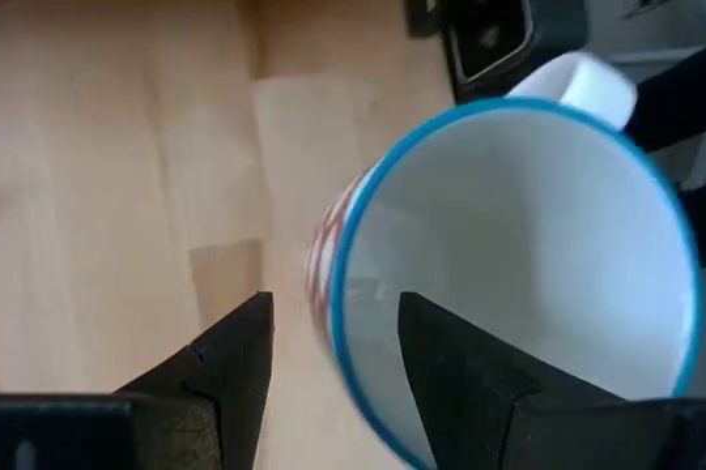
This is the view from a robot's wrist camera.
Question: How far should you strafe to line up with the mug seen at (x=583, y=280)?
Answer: 6.3 cm to the right, approximately.

